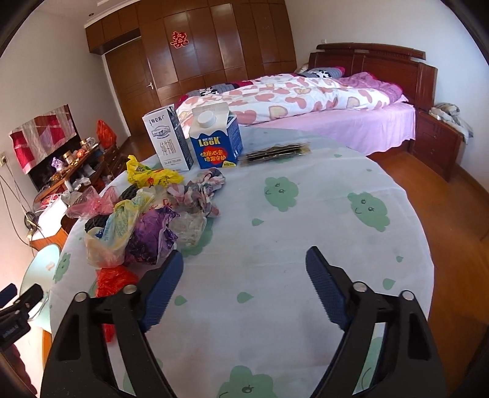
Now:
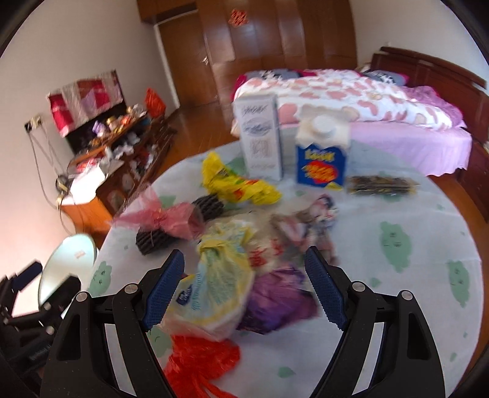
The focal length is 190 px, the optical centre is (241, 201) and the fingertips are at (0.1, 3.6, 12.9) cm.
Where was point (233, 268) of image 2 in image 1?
[129, 212]
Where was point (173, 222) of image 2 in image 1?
[104, 204]
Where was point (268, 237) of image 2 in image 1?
[160, 198]
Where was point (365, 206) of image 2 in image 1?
[255, 171]
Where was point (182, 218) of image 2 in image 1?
[109, 199]
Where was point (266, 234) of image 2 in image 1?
[160, 197]
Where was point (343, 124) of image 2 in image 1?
[224, 112]
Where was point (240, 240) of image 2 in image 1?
[140, 200]
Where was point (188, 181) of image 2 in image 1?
[124, 185]
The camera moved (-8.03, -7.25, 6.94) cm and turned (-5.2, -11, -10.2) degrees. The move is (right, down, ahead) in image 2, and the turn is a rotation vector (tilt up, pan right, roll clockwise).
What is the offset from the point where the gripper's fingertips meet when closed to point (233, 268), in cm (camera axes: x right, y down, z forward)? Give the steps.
Match in image 1: (129, 212)
Lens distortion: significant, but it mostly cancels in the depth
With the camera's turn undone = (129, 212) rotated by (5.2, 11, 10.2) degrees = (175, 179)
Disparity in y = 179 − 268 = -89 px
Pixels from centre = 179 − 201 = -22 px
Depth = (focal length × move down − pixels from centre × move ahead) / disparity = (190 × (-7.25) − (-22) × 6.94) / (-89) = (-1377.5 − (-152.68)) / (-89) = -1224.82 / (-89) = 13.8 cm
Right of the camera ≈ -0.6 cm
Down from the camera ≈ 5.1 cm
From the fingertips = (right, down, depth) − fingertips = (-0.6, 5.1, 13.8) − (0.1, 3.6, 12.9) = (-0.7, 1.5, 0.9) cm
Would closing now pinch that exact spot? maybe
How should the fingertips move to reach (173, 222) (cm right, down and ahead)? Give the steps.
Match in image 1: (104, 204)
Lens distortion: too large to triangulate
Depth ≈ 19.2 cm
Right of the camera ≈ -7.3 cm
Down from the camera ≈ 2.3 cm
From the fingertips = (right, down, depth) − fingertips = (-7.3, 2.3, 19.2) − (0.1, 3.6, 12.9) = (-7.4, -1.3, 6.3) cm
Would closing now pinch that exact spot? no
